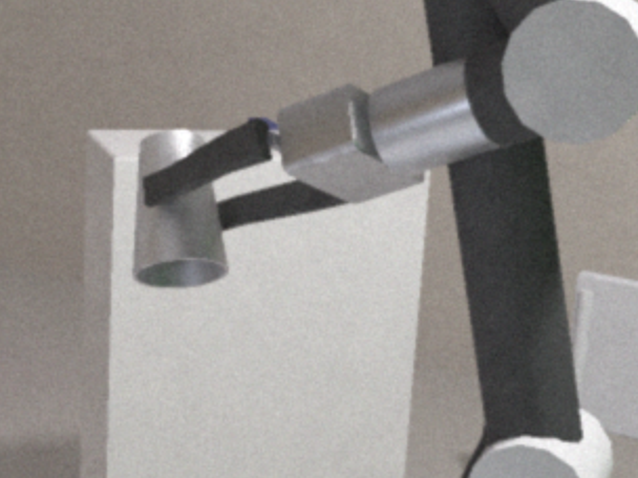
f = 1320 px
Tell me how far into the scene the spot at pixel (513,168) sits, measured from the camera.
~2.9 feet
So how far away from us is the spot at pixel (108,141) in this picture?
~7.3 feet
how much behind the cup at (177,223) is the spot at pixel (416,210)
~4.3 feet
Which one's nearer, the spot at pixel (292,242) or the spot at pixel (313,179)?
The spot at pixel (313,179)
Could you check which is nearer to the camera, the spot at pixel (185,439) or the spot at pixel (189,267)?
The spot at pixel (189,267)
In three-dimensional space, how far apart are the cup at (177,223) and the spot at pixel (108,141)?
~4.2 feet
